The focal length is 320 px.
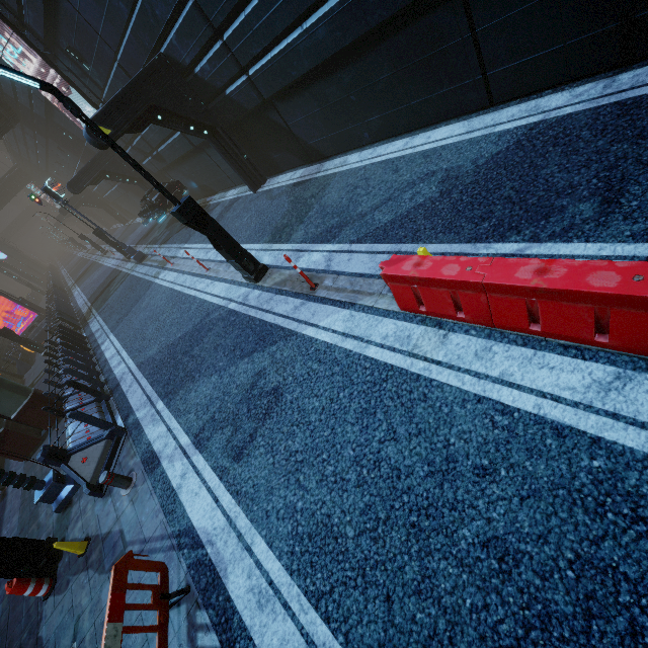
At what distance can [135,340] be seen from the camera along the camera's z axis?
11.6 m

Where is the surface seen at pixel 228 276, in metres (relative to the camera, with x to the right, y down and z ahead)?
(-2.89, -1.42, 9.80)

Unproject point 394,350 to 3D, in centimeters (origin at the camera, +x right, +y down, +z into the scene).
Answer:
(101, 38, 465)

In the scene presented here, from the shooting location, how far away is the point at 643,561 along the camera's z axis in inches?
91.3

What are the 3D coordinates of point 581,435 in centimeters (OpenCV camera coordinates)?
(231, 100, 291)

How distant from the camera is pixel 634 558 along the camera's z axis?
7.71ft

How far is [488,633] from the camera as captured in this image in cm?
256

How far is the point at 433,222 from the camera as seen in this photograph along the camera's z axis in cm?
572

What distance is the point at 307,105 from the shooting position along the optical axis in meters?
9.18

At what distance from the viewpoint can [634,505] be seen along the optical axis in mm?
2490

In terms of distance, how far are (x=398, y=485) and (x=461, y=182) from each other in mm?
5207

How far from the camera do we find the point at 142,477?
258 inches

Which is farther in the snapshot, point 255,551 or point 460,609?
point 255,551

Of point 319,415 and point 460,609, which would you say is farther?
point 319,415

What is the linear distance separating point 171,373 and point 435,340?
6903 mm

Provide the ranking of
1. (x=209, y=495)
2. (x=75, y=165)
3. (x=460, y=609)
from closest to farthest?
(x=460, y=609), (x=209, y=495), (x=75, y=165)

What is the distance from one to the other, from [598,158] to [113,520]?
10113 mm

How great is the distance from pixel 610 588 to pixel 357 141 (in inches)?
394

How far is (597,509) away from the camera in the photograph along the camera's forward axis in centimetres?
259

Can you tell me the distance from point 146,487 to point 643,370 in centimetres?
768

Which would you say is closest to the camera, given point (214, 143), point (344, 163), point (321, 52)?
point (321, 52)

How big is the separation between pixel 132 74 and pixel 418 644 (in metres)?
17.2

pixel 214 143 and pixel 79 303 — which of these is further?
pixel 79 303
